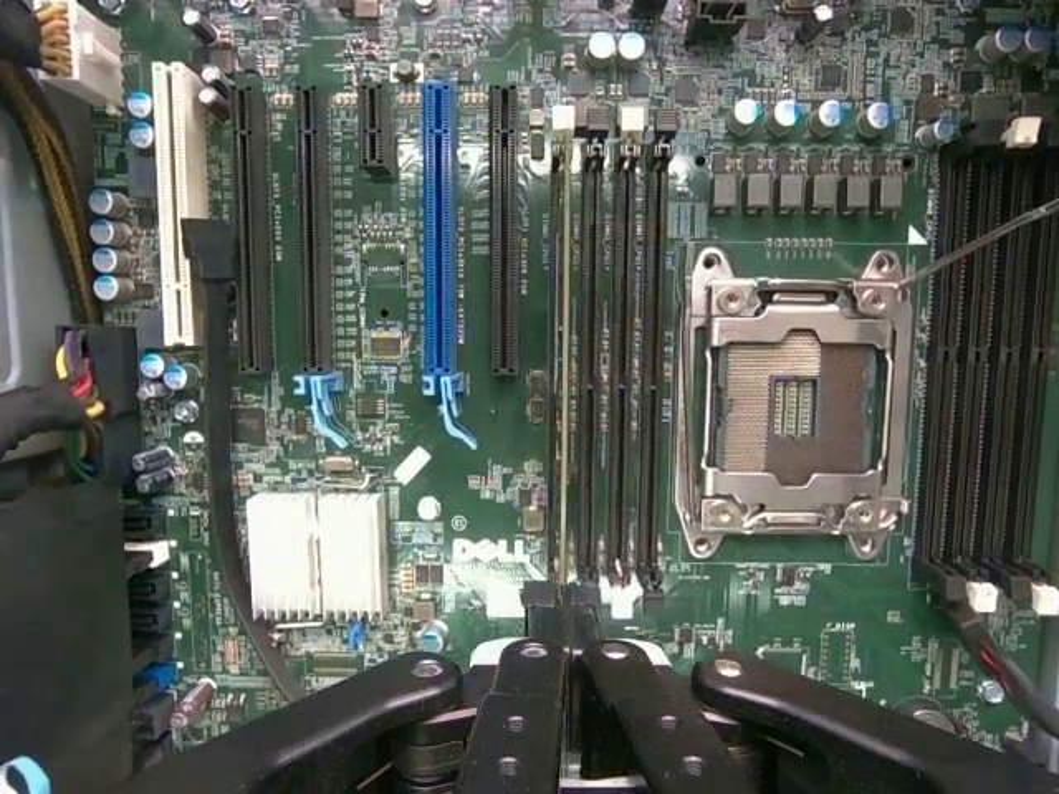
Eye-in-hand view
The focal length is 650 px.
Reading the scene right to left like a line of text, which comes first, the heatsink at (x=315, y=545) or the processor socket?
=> The processor socket
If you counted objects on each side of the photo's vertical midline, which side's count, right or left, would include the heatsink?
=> Left
